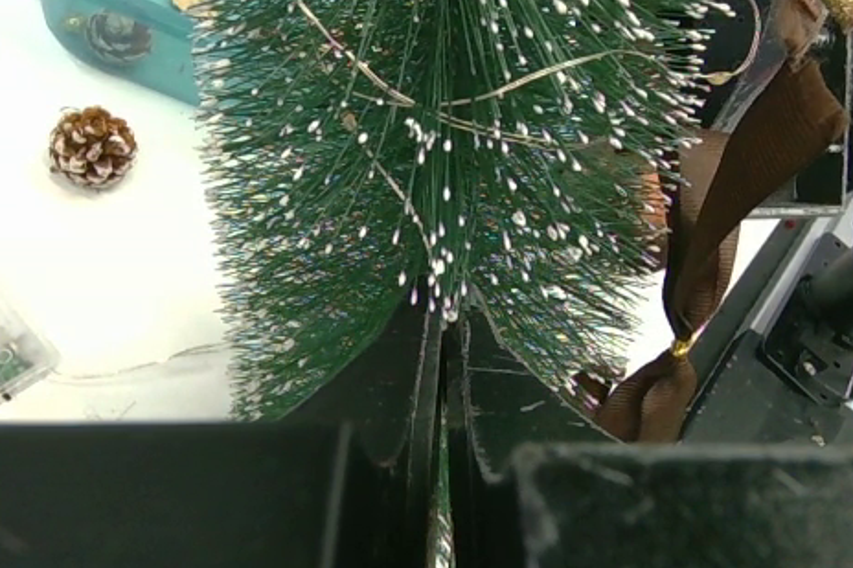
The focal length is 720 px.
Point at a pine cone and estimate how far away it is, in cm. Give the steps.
Position in the image: (90, 142)
Endpoints: (56, 127), (127, 167)
Apparent size = sqrt((127 - 56)^2 + (167 - 127)^2) = 81 px
Actual size: about 4.1 cm
Depth = focal length * actual size / apparent size = 720 * 4.1 / 81 = 36.4 cm
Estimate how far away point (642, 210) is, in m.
0.135
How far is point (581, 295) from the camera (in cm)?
14.4
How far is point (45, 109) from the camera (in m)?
0.417
